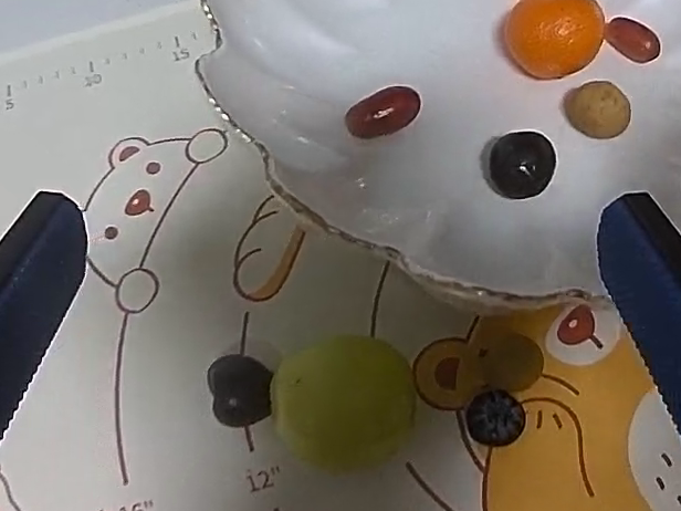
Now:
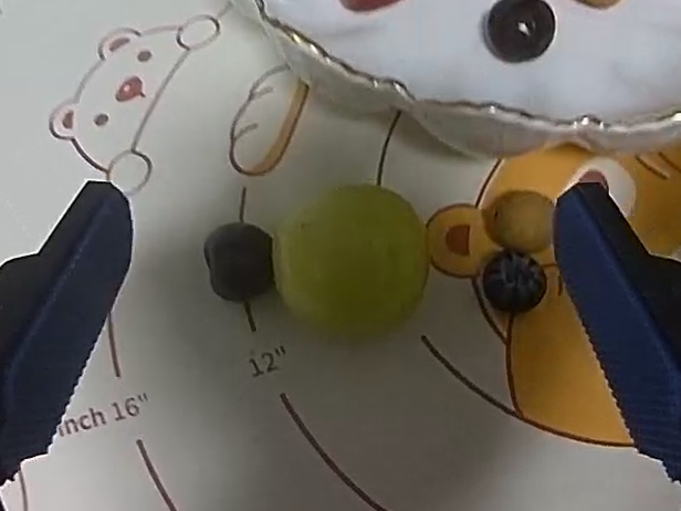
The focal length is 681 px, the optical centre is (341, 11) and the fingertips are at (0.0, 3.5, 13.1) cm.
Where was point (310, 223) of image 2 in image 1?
[304, 377]
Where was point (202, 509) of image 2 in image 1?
out of view
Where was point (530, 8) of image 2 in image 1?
[531, 147]
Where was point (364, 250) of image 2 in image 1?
[354, 403]
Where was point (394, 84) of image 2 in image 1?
[387, 251]
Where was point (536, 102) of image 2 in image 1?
[530, 242]
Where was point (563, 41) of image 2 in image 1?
[562, 177]
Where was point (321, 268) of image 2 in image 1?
[313, 414]
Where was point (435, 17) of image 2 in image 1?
[437, 148]
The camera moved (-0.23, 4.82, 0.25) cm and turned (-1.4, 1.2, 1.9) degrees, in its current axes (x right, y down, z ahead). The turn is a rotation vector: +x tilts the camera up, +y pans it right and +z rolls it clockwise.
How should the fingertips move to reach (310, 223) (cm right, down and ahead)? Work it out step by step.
Same point in image 1: (304, 377)
Lens distortion: too large to triangulate
Estimated depth ≈ 19.1 cm
Right of the camera ≈ -0.9 cm
Down from the camera ≈ 6.2 cm
From the fingertips = (right, down, depth) - fingertips = (-0.9, 6.2, 19.1) - (0.0, 3.5, 13.1) = (-0.9, 2.7, 6.0) cm
Between the fingers? no
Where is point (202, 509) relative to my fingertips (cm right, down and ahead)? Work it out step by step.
Same point in image 1: out of view, so can't triangulate
Estimated depth ≈ 16.3 cm
Right of the camera ≈ -4.2 cm
Down from the camera ≈ 15.1 cm
From the fingertips = (right, down, depth) - fingertips = (-4.2, 15.1, 16.3) - (0.0, 3.5, 13.1) = (-4.2, 11.6, 3.2) cm
Between the fingers? no
